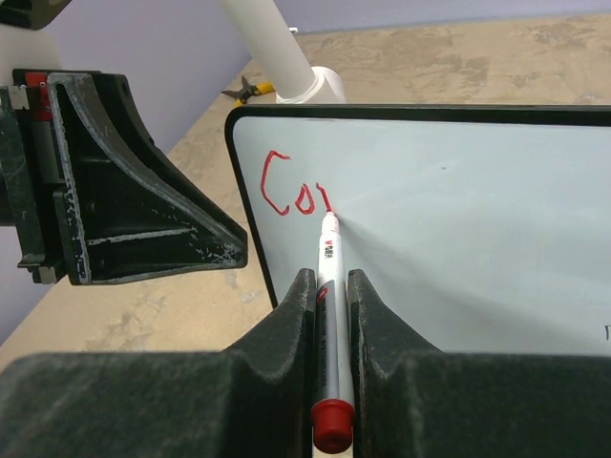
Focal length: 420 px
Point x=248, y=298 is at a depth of 16.7 in.
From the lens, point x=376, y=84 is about 21.6 in away.
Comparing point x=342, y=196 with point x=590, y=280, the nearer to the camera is point x=590, y=280.
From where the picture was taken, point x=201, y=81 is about 28.5 in away.
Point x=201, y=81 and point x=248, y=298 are 17.9 in apart.
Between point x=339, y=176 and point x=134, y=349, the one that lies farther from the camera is point x=134, y=349.
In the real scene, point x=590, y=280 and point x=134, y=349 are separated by 17.3 in, point to point.
